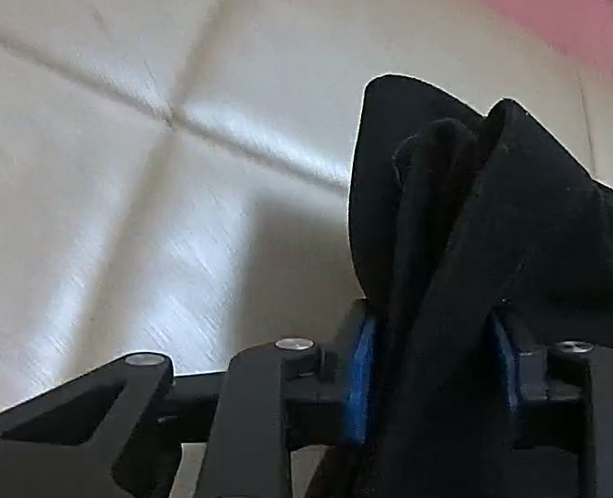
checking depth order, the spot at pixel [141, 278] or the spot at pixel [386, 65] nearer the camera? The spot at pixel [141, 278].
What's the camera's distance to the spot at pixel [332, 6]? 30.5 cm.
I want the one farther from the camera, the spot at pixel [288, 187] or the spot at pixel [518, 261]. The spot at pixel [288, 187].
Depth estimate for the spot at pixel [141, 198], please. 22.5 cm.
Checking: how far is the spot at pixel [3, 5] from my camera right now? 23.2 cm.
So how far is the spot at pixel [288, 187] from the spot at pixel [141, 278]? 6.7 cm.
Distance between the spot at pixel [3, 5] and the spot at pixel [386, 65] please 17.0 cm.
